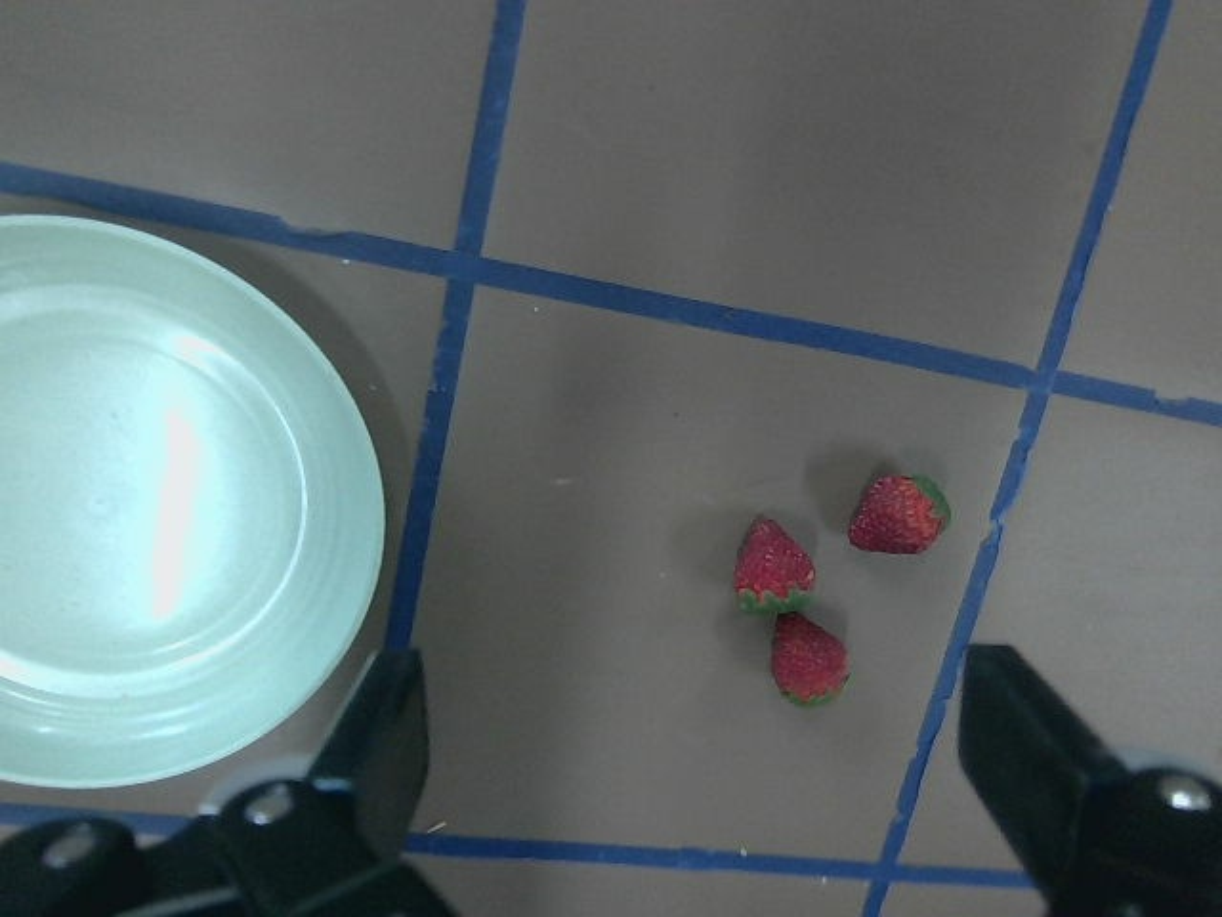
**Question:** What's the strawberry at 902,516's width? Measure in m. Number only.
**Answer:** 0.035

